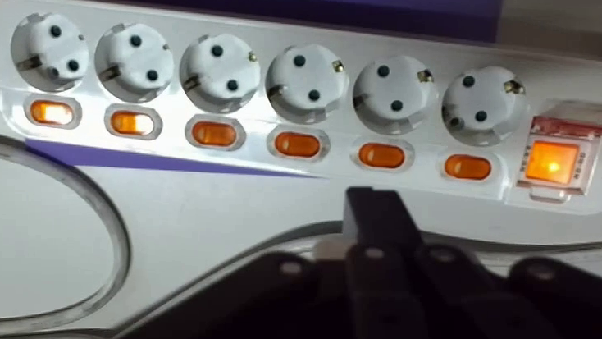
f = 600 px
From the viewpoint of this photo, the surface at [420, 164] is 300 millimeters away.
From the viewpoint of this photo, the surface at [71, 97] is 295 millimeters away.
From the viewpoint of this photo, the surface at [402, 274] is 122 millimeters away.
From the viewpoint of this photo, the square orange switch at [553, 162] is 296 millimeters away.
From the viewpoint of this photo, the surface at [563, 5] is 310 millimeters away.
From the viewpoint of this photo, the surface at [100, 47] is 288 millimeters away.
